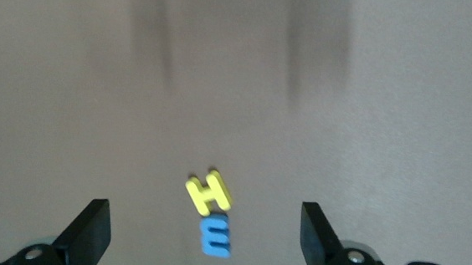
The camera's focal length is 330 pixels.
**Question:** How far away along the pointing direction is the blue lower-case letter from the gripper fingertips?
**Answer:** 10.5 centimetres

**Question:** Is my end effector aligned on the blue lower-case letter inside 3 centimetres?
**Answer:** nope

